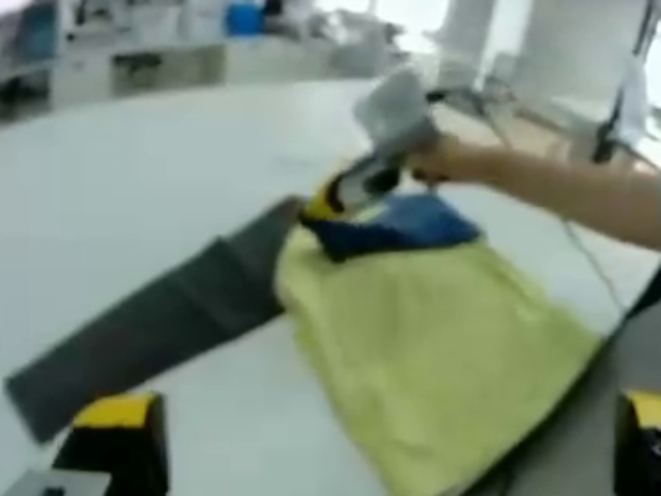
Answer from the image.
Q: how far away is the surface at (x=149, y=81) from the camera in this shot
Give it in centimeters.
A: 381.7 centimeters
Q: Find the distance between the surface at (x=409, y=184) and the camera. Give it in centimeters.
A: 68.2 centimeters
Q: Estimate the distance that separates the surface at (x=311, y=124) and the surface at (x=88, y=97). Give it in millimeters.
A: 1871 millimeters
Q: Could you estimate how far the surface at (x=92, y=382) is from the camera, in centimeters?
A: 28.9 centimeters
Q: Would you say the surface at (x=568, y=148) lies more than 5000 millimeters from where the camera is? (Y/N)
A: N
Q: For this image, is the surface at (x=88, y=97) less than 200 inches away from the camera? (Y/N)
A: Y
